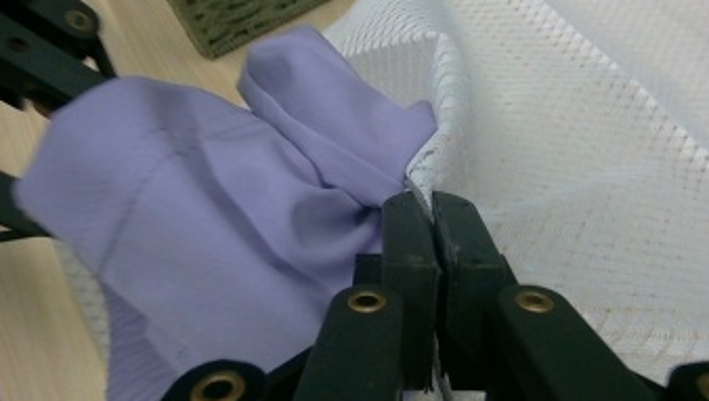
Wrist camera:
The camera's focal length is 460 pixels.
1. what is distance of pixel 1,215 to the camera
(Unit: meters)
0.113 m
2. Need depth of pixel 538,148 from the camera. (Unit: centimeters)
22.7 cm
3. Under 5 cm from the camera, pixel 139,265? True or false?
false
